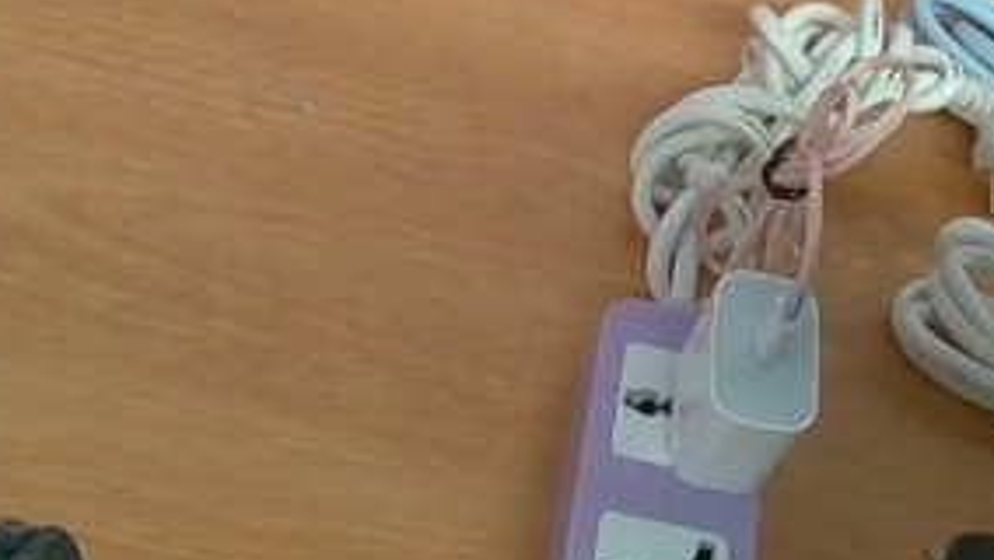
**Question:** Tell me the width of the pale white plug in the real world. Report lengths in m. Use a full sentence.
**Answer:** Side to side, the width of the pale white plug is about 0.037m.

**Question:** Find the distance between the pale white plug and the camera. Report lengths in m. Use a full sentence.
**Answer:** Along the camera's viewing axis, the pale white plug is 0.333m out.

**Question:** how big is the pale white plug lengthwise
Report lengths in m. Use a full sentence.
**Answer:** Lengthwise, the pale white plug comes in at around 0.057m.

